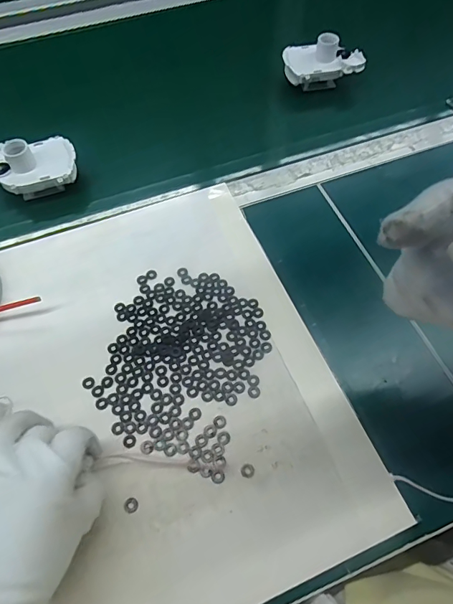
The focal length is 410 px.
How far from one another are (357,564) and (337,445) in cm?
8.3

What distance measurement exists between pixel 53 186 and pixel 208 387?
0.29m

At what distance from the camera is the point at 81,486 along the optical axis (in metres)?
0.29

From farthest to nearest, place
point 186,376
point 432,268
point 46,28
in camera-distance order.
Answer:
1. point 46,28
2. point 186,376
3. point 432,268

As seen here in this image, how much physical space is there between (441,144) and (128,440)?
0.50 metres

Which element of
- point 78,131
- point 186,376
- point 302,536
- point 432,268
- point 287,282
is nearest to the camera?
point 432,268

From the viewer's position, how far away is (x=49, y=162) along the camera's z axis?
46.1 centimetres

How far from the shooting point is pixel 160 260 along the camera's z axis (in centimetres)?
42.8

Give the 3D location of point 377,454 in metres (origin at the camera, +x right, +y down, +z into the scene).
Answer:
(0.123, 0.124, 0.336)

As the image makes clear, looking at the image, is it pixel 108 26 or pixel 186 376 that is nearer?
pixel 186 376

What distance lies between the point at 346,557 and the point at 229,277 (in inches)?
10.14

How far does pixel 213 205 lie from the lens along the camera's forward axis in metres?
0.45

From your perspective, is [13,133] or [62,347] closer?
[62,347]

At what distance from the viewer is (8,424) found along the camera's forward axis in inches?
11.29

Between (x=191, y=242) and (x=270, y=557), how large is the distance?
294 millimetres

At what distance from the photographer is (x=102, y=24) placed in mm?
856

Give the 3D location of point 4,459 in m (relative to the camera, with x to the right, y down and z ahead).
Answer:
(-0.141, 0.100, 0.261)

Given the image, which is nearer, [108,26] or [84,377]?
[84,377]

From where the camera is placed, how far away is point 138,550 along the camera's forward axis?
0.998ft

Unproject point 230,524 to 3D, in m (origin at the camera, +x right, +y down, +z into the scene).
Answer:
(0.003, 0.169, 0.314)

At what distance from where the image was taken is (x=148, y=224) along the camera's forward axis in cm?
44.4

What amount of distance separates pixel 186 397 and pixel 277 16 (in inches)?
30.37

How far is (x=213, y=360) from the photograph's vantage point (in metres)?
0.38
